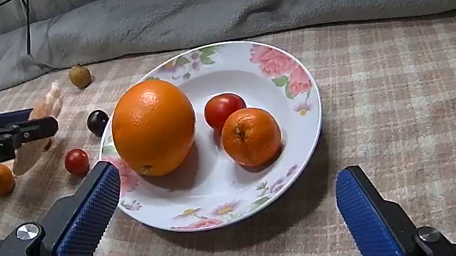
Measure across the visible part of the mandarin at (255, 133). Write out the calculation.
Real span ~ 4.0 cm
Edges: (231, 158), (273, 117)
Apparent span = sqrt((273 - 231)**2 + (158 - 117)**2) = 59 px
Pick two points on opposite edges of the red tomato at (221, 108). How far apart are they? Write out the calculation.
Real span ~ 3.1 cm
Edges: (207, 123), (235, 95)
Apparent span = sqrt((235 - 207)**2 + (123 - 95)**2) = 40 px
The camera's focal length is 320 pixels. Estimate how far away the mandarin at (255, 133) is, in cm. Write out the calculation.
Distance from the camera = focal length * real span / apparent span = 320 * 4.0 / 59 = 21.7 cm
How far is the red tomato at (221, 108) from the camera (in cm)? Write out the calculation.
Distance from the camera = focal length * real span / apparent span = 320 * 3.1 / 40 = 24.8 cm
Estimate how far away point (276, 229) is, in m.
0.187
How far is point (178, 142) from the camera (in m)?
0.216
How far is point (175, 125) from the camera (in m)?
0.215
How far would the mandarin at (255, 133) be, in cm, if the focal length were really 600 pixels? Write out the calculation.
Distance from the camera = focal length * real span / apparent span = 600 * 4.0 / 59 = 40.7 cm
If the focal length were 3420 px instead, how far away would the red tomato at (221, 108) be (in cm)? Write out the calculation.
Distance from the camera = focal length * real span / apparent span = 3420 * 3.1 / 40 = 265.1 cm
